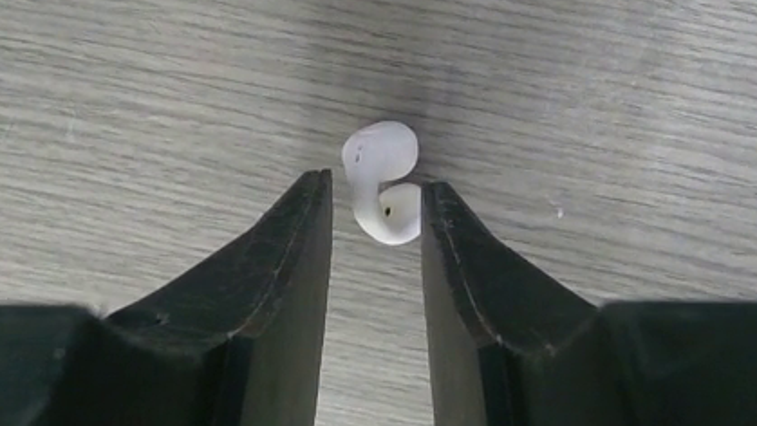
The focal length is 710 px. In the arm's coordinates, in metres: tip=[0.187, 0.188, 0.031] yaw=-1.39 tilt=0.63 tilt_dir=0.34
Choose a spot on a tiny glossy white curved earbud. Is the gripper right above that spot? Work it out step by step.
Tiny glossy white curved earbud: at (380, 154)
Spot straight below the gripper: (376, 190)
Offset right in the image ≈ 0.000 m
Offset up in the image ≈ 0.007 m
Image right, in the arm's axes = (cos(yaw), sin(yaw)) = (cos(-1.39), sin(-1.39)) = (0.180, -0.984)
Image up, in the arm's axes = (-sin(yaw), cos(yaw)) = (0.984, 0.180)
Move = offset right * image right + offset up * image up = 0.000 * (0.180, -0.984) + 0.007 * (0.984, 0.180) = (0.007, 0.001) m
Goal = tip + move = (0.187, 0.188) + (0.007, 0.001) = (0.194, 0.189) m
Length of the move = sqrt(0.007^2 + 0.001^2) = 0.007 m
Lined up (within 0.02 m)? 0.007 < 0.02, so yes
